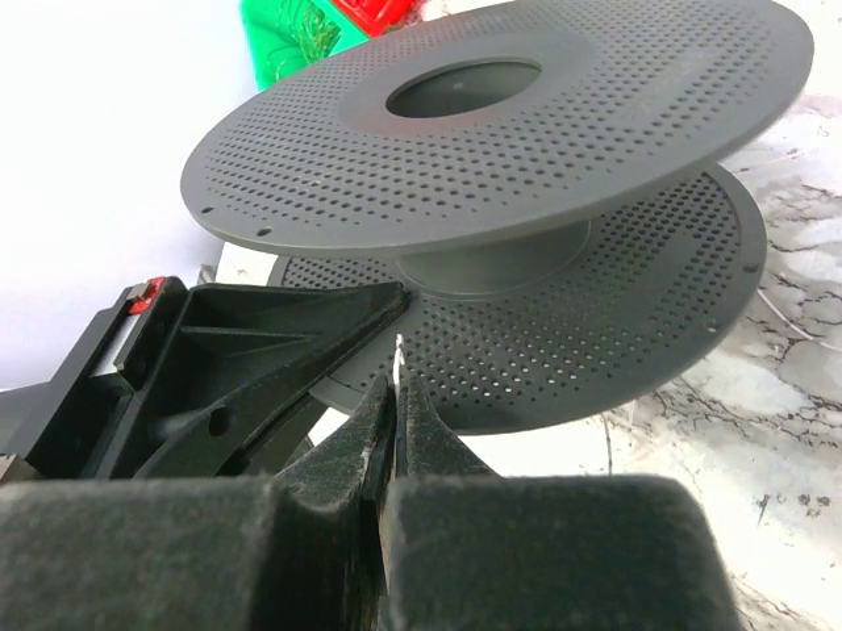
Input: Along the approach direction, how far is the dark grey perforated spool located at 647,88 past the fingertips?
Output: About 4.7 cm, forward only.
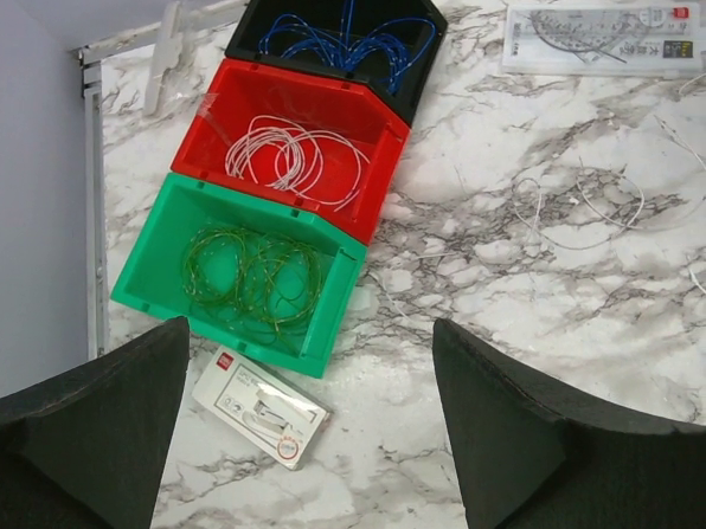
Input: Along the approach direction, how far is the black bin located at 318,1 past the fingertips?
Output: About 42.9 cm, forward only.
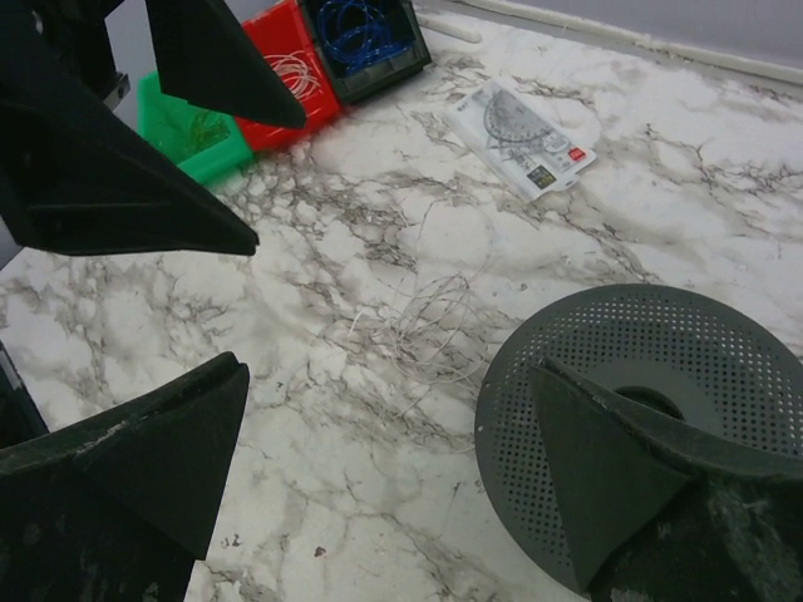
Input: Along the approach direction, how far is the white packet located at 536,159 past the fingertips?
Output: About 34.2 cm, forward only.
